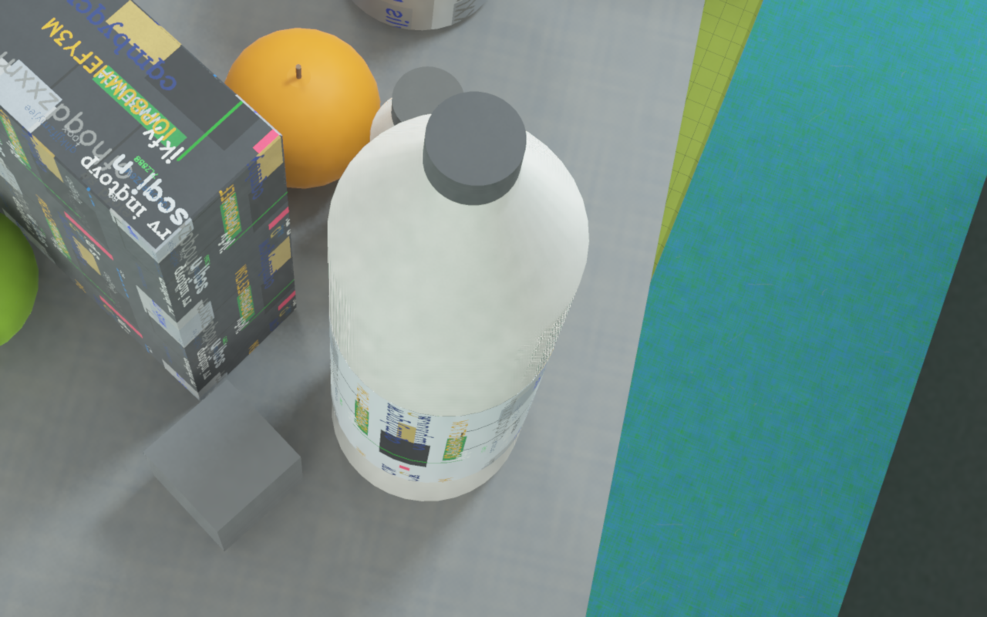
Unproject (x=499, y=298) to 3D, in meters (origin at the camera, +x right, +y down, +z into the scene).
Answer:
(0.002, -0.003, 0.555)

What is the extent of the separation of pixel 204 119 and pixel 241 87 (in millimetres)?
163

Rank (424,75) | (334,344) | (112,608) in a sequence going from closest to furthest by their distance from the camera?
(334,344), (424,75), (112,608)

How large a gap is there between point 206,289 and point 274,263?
0.06 metres

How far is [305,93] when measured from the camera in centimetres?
77.4

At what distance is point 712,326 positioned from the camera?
166.9 cm

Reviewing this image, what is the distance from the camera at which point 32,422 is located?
0.79 metres

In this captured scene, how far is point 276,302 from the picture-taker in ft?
2.55

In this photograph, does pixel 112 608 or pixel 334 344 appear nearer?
pixel 334 344

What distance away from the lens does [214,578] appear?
772 millimetres

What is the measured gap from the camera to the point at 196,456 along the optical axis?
0.74m

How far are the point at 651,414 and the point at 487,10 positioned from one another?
821 millimetres

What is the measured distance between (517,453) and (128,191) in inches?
10.22

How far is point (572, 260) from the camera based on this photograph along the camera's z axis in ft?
1.88

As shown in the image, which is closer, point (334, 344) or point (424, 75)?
point (334, 344)

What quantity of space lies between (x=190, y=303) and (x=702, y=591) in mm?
997

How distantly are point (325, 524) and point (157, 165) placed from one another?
0.751ft

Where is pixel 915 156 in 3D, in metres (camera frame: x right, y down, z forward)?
(0.423, -0.152, 1.742)

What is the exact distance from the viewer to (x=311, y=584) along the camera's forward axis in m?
0.77

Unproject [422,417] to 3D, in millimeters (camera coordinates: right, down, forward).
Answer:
(-26, 41, 648)

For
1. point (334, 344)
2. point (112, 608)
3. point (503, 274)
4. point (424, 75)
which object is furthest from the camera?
point (112, 608)

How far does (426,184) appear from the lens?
52.4cm

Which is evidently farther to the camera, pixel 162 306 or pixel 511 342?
pixel 162 306
